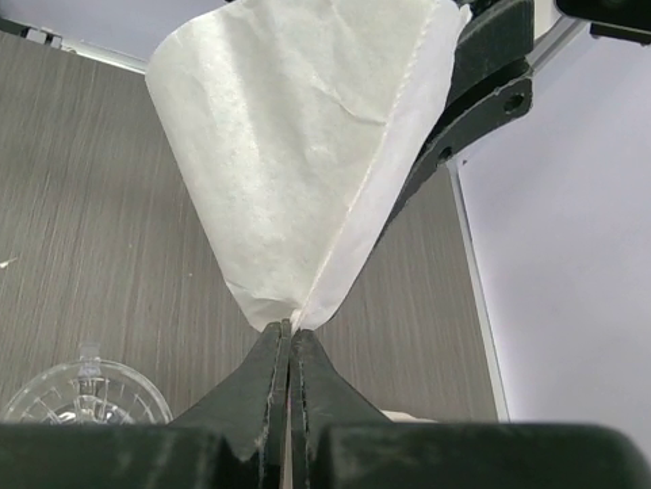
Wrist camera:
(1) if the hand moves 0.08 m straight ahead, does it still fall short of the paper at pixel (x=301, y=94)
Solution: No.
(2) Left/right offset of the paper at pixel (x=301, y=94) with respect to the end effector? [meters] Use signs: + is right.
Solution: 0.003
